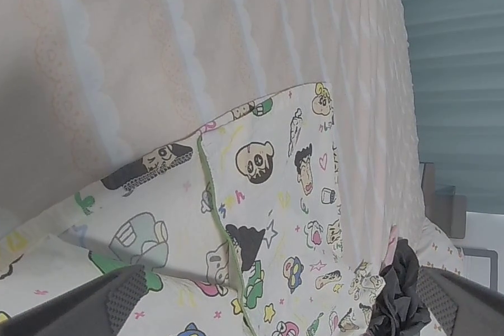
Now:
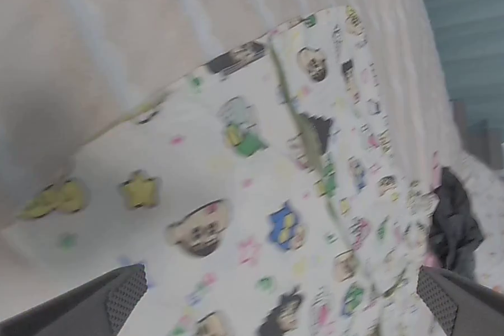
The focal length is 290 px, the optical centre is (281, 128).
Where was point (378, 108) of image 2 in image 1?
[333, 197]
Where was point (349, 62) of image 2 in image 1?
[307, 149]
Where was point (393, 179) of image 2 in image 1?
[337, 273]
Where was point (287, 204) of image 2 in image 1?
[192, 325]
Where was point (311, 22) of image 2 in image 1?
[264, 109]
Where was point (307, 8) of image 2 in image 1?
[264, 89]
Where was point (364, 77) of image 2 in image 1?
[323, 164]
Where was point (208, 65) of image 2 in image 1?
[105, 178]
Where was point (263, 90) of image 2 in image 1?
[182, 199]
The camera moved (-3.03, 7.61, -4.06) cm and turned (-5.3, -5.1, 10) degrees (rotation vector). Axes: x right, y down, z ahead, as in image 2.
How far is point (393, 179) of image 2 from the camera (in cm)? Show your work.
In image 1: (337, 273)
Lens distortion: too large to triangulate
Depth by eye ≈ 47.7 cm
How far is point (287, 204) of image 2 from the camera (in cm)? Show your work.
In image 1: (192, 325)
Lens distortion: too large to triangulate
Depth by eye ≈ 25.3 cm
